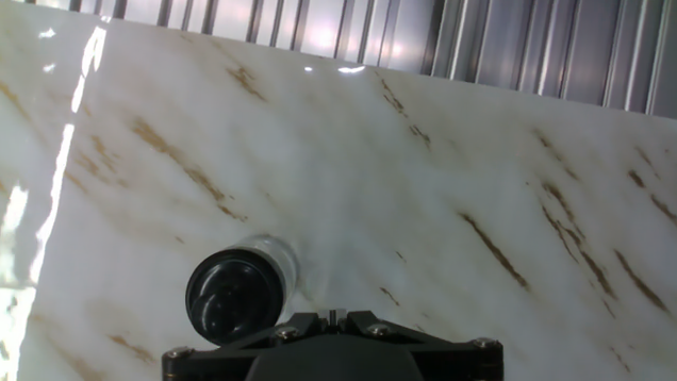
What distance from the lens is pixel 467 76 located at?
43.5 cm

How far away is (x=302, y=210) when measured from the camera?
1.408 ft

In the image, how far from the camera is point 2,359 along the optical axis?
424 millimetres

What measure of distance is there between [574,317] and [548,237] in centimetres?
7.4

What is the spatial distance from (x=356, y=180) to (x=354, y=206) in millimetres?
24

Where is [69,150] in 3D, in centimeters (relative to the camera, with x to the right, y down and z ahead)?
(-23.7, -3.5, 42.7)

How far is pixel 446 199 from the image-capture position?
0.43 metres

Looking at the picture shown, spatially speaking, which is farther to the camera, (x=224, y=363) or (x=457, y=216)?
(x=457, y=216)

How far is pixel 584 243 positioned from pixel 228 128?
33.4cm

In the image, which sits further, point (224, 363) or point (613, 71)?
point (613, 71)

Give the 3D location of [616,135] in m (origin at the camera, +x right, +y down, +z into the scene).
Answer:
(0.249, -0.049, 0.431)

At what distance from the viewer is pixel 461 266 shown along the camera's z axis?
1.409ft

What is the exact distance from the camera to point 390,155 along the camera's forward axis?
430 millimetres

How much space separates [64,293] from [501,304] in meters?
0.39

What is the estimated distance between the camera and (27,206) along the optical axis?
426 millimetres

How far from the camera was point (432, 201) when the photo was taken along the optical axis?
1.410ft

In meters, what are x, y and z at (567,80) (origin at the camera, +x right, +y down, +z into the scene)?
(0.207, -0.100, 0.435)

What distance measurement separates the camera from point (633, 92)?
0.43 metres

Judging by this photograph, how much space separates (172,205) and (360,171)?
16.9cm

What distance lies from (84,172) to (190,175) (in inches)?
3.61
